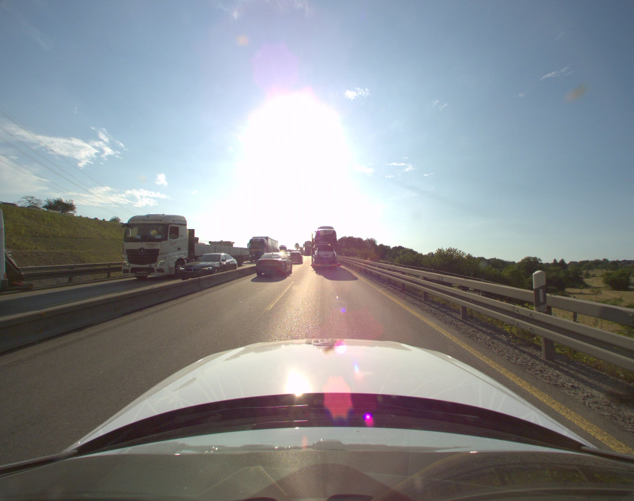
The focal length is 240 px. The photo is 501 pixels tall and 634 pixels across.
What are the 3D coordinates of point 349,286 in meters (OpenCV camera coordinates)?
(1.22, 1.61, 10.34)

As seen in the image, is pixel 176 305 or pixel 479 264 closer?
pixel 176 305

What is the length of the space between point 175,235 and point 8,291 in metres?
7.06

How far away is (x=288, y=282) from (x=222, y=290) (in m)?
3.42

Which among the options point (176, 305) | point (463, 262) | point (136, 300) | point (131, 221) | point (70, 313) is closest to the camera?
point (70, 313)

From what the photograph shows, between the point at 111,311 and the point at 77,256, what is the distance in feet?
303

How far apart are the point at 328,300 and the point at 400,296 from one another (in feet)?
8.05

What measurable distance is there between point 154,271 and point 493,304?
14.6 meters

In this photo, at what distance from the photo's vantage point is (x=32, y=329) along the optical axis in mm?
4009

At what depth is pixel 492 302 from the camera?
13.2 ft

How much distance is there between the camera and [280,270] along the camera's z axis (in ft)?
44.3

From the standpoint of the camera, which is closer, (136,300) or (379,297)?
(136,300)

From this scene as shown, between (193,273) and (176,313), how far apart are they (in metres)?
7.41

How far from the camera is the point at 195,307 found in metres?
6.41

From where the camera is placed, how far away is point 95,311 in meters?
5.14

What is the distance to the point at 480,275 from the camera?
164 feet

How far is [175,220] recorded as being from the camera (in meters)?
13.7

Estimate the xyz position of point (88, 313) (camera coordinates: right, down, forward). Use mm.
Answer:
(-4900, 1327, 4981)

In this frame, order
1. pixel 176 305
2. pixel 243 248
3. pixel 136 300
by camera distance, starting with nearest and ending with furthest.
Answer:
1. pixel 136 300
2. pixel 176 305
3. pixel 243 248

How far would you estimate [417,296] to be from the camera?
8006mm

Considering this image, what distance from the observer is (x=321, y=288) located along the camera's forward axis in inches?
377

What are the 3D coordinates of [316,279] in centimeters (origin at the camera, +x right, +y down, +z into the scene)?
(-29, 165, 1318)
